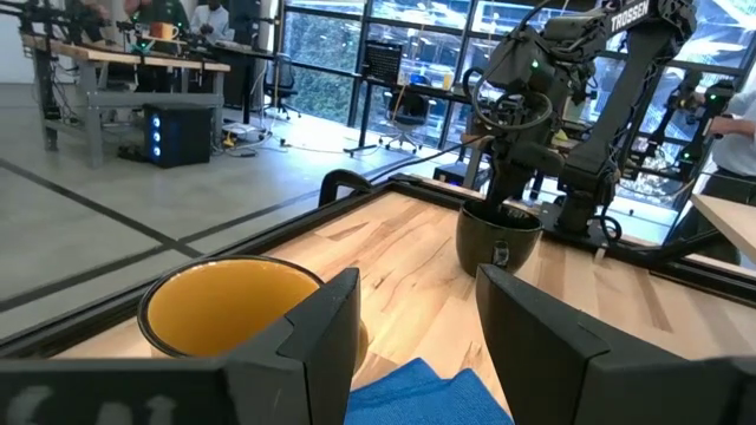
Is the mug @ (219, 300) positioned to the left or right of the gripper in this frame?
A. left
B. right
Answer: A
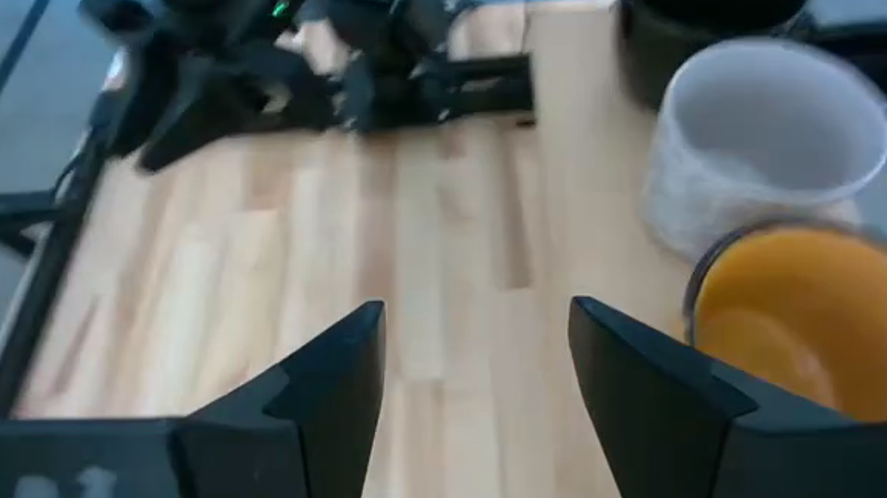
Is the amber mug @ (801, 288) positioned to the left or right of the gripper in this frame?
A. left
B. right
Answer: B
